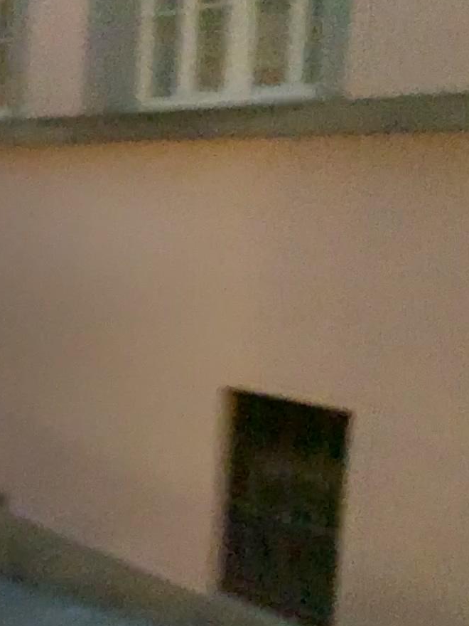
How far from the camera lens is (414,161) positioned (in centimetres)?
426

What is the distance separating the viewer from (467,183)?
13.5 feet

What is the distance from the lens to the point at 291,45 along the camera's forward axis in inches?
196

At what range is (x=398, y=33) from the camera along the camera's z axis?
4.32m

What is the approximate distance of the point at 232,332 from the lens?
4.92 metres

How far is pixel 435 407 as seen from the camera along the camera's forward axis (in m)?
4.18

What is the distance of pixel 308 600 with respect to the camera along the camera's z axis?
183 inches

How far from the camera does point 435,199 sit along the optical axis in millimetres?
4192

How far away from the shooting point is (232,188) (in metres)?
4.91
